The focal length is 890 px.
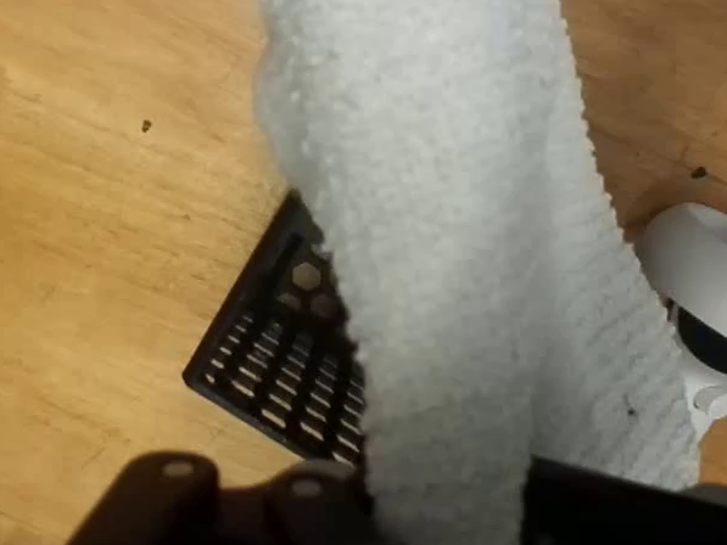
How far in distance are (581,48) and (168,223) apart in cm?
20.7

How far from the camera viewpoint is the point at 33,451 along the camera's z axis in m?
0.461

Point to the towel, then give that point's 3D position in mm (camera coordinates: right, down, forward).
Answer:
(445, 197), at (12, -11, 138)

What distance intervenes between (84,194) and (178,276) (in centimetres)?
6.1

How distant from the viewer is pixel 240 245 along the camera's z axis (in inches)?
17.17

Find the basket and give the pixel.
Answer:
(240, 295)

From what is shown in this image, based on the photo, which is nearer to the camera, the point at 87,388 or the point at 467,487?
the point at 467,487

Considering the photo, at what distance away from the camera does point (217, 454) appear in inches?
17.98

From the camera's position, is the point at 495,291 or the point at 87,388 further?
the point at 87,388

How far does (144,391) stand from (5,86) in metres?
0.165

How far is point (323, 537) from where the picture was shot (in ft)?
0.365

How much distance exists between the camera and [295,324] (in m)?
0.427

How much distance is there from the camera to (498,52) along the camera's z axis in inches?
5.62

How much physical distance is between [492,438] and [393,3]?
0.068 meters

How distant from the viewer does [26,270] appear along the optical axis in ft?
1.453

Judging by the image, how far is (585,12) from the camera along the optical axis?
40.9cm

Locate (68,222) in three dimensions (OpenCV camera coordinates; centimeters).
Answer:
(-14.7, -2.5, 43.7)

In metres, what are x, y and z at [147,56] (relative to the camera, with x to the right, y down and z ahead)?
(-0.102, -0.102, 0.420)

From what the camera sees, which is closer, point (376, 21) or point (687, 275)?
point (376, 21)
